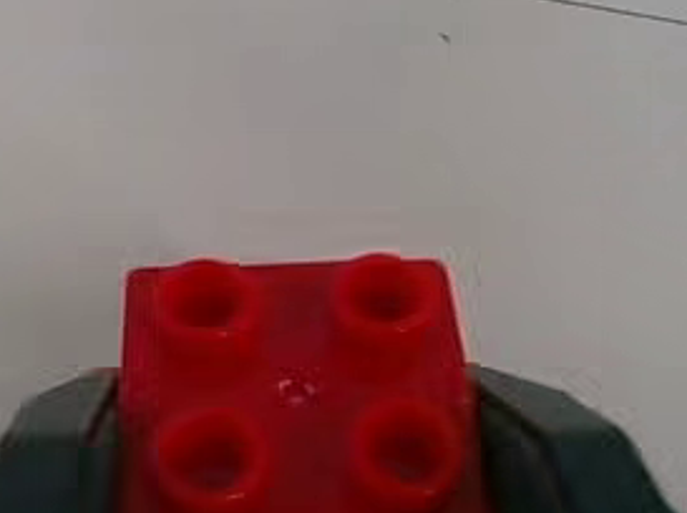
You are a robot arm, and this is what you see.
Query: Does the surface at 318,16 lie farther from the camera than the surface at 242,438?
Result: Yes
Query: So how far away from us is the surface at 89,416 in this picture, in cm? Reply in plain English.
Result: 7.7 cm from the camera.
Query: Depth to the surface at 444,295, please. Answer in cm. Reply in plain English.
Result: Looks like 9.2 cm.
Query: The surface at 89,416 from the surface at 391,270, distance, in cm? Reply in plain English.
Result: It's about 3.0 cm.
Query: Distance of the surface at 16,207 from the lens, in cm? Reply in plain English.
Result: Close to 14.3 cm.
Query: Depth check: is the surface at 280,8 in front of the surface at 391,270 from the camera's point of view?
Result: No
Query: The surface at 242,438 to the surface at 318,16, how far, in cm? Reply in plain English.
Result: approx 11.6 cm
